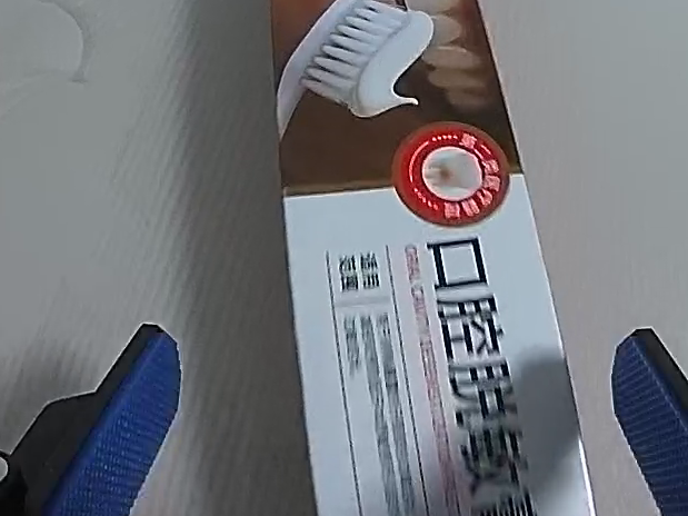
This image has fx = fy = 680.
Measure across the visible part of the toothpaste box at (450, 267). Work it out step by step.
Physical size: about 5.1 cm
Edges: (292, 293), (540, 253)
Size in pixels = sqrt((540 - 292)^2 + (293 - 253)^2) = 251 px
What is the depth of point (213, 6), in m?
0.206
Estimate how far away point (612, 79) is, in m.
0.205
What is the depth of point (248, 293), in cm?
16.5
